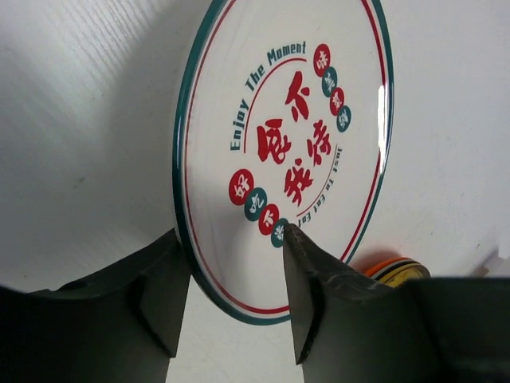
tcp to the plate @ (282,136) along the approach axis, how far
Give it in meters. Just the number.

0.051

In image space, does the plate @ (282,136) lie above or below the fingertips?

above

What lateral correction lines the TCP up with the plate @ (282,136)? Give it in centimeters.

2.3 right

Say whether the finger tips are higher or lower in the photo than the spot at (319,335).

higher

